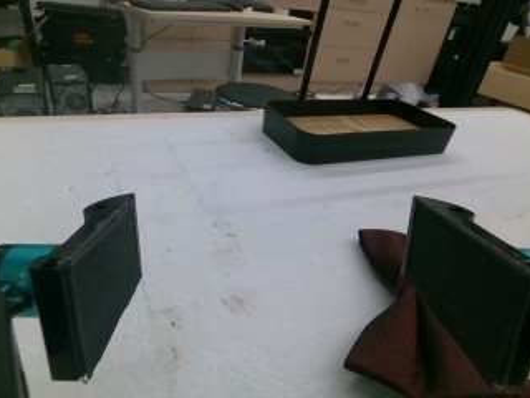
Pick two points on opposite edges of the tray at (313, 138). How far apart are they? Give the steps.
Real size ~ 20.2 cm
Edge pixels: (264, 131), (452, 131)
Apparent size = 452 - 264 = 188 px
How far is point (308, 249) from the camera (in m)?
0.230
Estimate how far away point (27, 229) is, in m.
0.215
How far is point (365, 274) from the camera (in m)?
0.215
